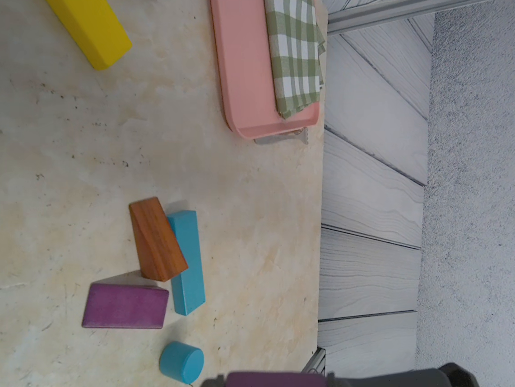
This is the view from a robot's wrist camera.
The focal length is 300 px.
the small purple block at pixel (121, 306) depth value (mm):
227
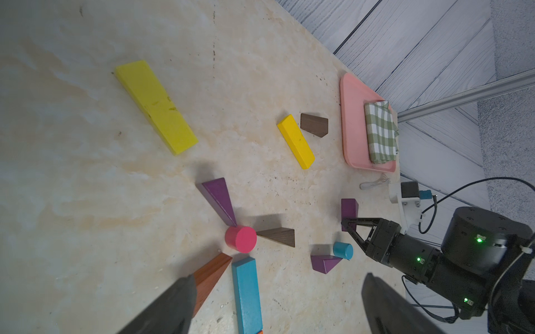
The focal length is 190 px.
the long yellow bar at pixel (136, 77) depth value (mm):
184
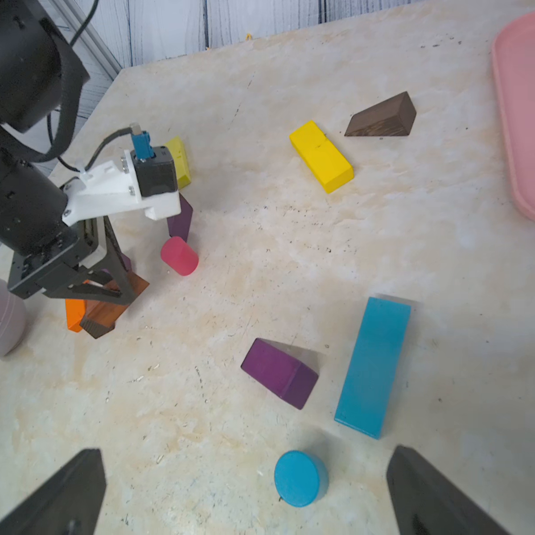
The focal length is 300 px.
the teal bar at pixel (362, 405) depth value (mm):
203
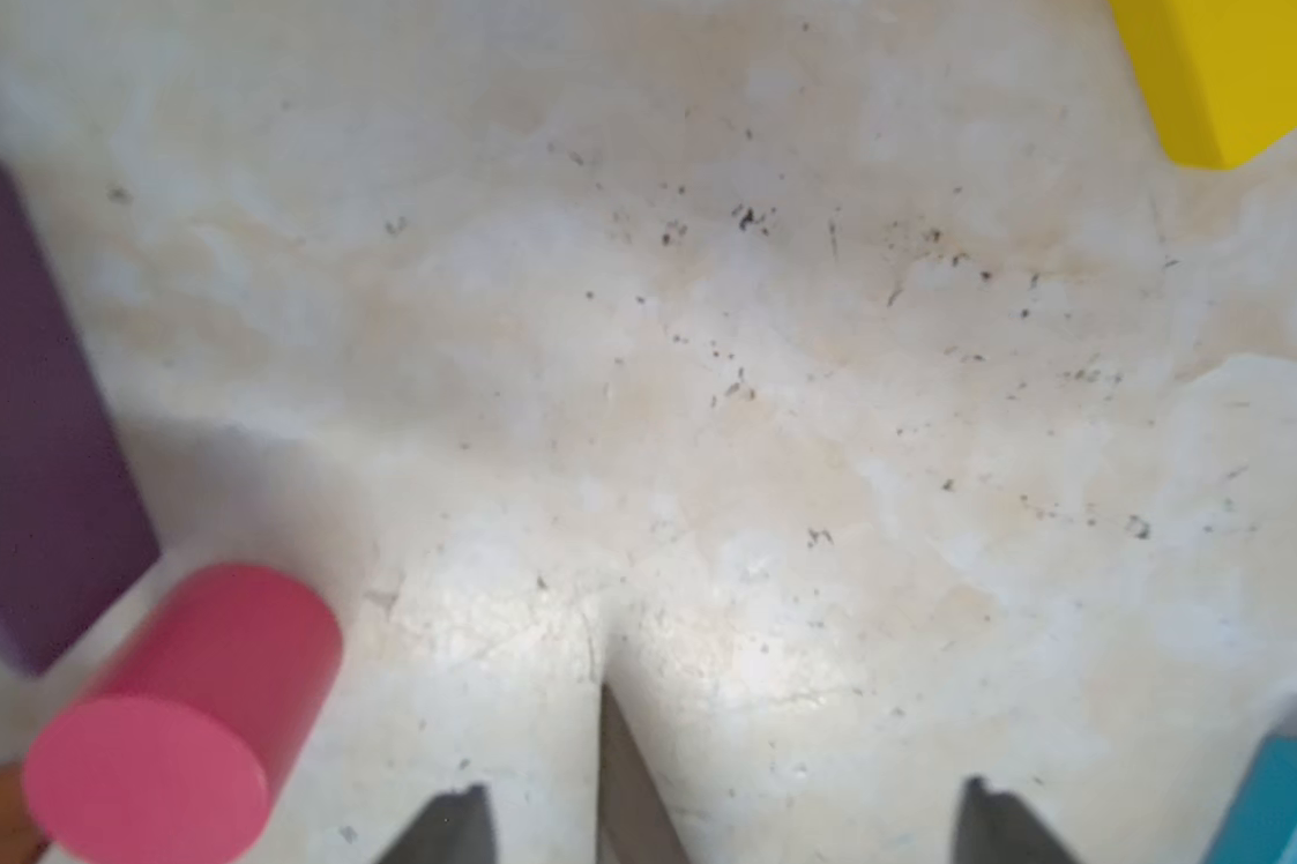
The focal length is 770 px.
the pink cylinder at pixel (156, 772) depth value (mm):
101
